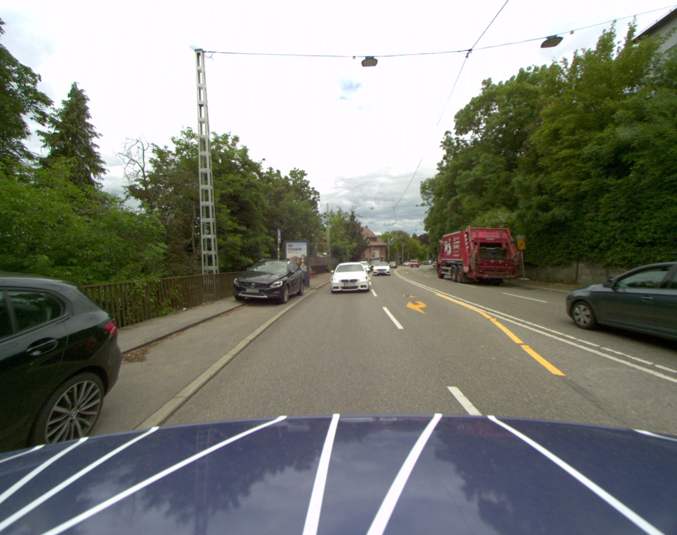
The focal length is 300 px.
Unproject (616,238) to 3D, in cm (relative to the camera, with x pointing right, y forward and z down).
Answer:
(1137, 1240, -119)

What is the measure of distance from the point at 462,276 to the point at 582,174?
25.9 ft

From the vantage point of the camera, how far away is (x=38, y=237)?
260 inches

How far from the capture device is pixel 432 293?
14.0 metres

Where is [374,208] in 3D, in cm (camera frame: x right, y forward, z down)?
(464, 3935, -778)

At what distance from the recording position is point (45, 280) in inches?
255

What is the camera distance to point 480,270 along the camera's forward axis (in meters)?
16.2

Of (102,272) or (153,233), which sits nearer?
(102,272)

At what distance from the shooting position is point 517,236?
55.8ft

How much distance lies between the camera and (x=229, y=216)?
18333 mm

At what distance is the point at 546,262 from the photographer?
17.5 meters

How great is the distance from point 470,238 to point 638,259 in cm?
724

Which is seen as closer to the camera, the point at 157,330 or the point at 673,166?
the point at 157,330

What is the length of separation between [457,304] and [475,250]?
26.9 feet

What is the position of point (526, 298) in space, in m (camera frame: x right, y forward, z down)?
(7.86, 12.66, 1.28)

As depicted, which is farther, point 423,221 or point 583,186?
point 423,221

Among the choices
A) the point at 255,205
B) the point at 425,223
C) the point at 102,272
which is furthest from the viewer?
the point at 425,223

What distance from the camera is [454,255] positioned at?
2113 centimetres

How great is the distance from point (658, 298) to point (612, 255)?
10829 mm

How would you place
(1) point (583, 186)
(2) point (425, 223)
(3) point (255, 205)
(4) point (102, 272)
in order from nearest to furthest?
1. (4) point (102, 272)
2. (1) point (583, 186)
3. (3) point (255, 205)
4. (2) point (425, 223)

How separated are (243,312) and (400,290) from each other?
28.8ft

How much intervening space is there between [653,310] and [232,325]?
27.2ft

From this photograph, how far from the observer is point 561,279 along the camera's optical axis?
1641cm
